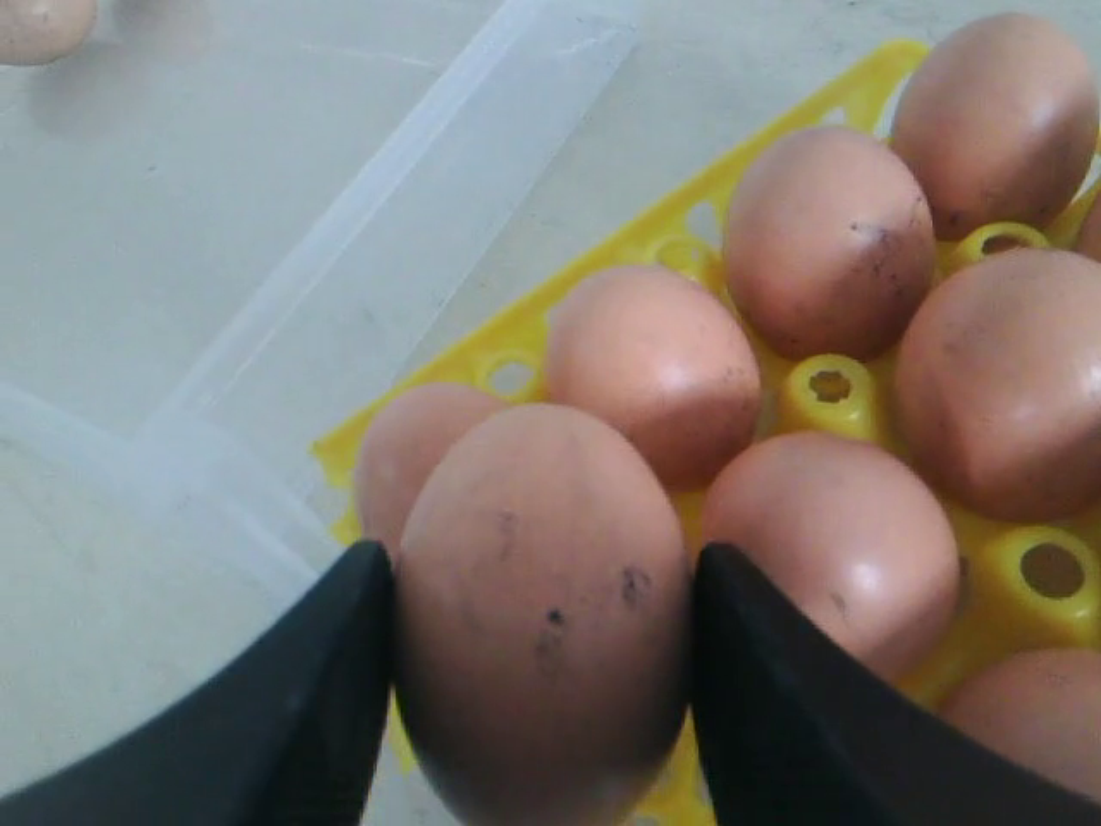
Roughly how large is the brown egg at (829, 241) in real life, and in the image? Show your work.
Actual size ~ 4.5 cm
Opposite edges: (829, 126), (829, 351)
Size in the image = 351 - 126 = 225 px
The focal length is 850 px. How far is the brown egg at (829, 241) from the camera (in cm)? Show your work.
Distance = focal length * actual size / size in the image = 850 * 4.5 / 225 = 17.0 cm
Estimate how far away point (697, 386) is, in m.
0.156
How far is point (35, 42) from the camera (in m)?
0.372
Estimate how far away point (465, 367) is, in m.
0.205
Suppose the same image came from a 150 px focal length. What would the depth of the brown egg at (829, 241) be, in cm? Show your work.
Distance = focal length * actual size / size in the image = 150 * 4.5 / 225 = 3.0 cm
